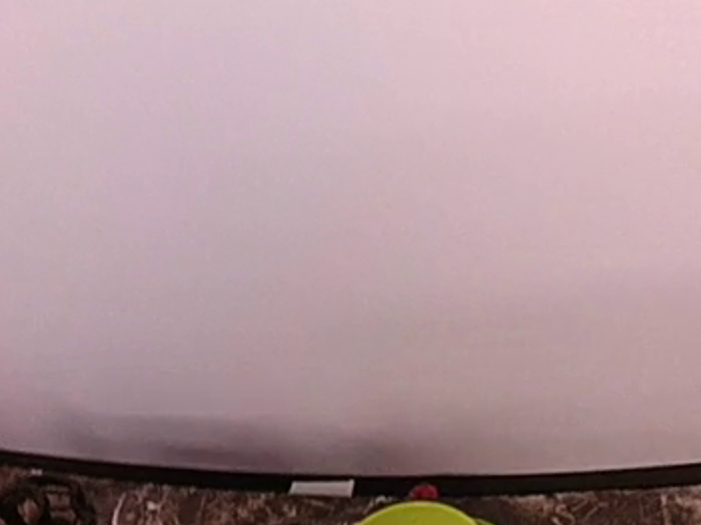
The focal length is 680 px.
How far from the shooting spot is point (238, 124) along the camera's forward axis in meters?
0.444

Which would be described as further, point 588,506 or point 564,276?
point 588,506

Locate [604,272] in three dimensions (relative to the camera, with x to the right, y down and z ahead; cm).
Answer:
(17.5, 0.7, 45.1)

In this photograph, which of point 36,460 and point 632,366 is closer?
point 632,366

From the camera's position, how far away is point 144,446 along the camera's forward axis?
66.6 cm

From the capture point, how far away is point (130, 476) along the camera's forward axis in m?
0.671

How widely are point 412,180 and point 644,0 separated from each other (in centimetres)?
18.6

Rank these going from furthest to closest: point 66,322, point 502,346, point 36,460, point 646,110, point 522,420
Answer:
point 36,460, point 66,322, point 522,420, point 502,346, point 646,110

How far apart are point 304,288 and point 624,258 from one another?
0.232 m

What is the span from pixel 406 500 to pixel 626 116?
1.205 ft

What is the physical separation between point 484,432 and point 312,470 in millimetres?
173

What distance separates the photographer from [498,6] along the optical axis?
0.368m

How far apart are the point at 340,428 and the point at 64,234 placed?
287 millimetres

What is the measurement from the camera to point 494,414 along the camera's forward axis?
545 mm

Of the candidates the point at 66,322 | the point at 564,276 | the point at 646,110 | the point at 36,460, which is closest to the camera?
the point at 646,110

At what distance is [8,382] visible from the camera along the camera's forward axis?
0.662 m

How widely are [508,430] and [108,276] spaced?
356 millimetres

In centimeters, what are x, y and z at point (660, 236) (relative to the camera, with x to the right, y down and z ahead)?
(20.8, -1.7, 42.8)

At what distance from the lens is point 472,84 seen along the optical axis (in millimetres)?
399

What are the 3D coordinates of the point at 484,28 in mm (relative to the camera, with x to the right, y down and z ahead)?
(78, -135, 377)

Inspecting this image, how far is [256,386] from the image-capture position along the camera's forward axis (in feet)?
1.902

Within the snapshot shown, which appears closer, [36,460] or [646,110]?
[646,110]

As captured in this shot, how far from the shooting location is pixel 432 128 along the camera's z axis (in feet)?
1.376
